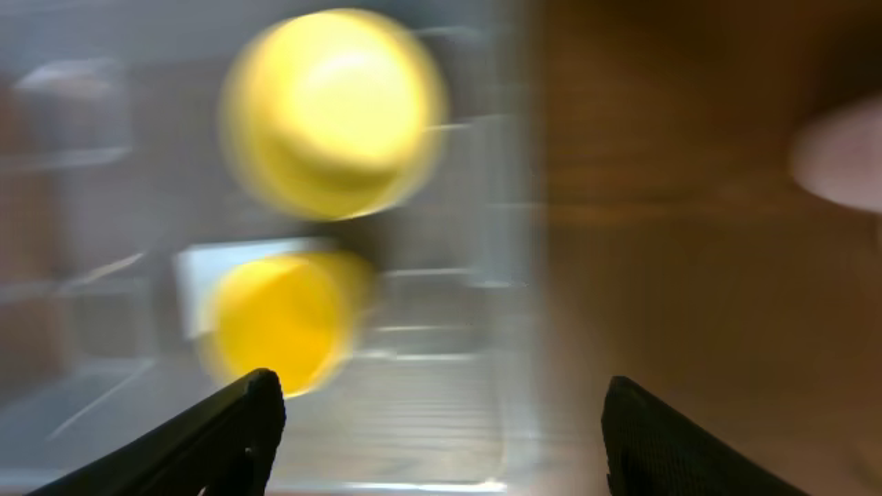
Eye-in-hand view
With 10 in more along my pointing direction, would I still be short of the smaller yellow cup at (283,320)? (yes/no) no
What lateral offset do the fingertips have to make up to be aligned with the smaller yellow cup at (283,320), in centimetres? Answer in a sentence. Centering the tool tip on the smaller yellow cup at (283,320) calls for a sideways translation of 8.9 cm left.
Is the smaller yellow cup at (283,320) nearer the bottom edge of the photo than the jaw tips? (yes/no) No.
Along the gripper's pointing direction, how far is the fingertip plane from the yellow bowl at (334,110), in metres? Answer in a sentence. The gripper's remaining advance to be level with the yellow bowl at (334,110) is 0.242 m.
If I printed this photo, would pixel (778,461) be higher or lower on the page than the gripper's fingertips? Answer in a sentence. Pixel (778,461) is lower in the photo.
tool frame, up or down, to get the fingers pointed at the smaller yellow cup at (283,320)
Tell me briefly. Move the gripper down.
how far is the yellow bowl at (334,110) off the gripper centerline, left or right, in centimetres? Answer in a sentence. I need to move sideways to line up with the yellow bowl at (334,110), and the move is 7.2 cm left.
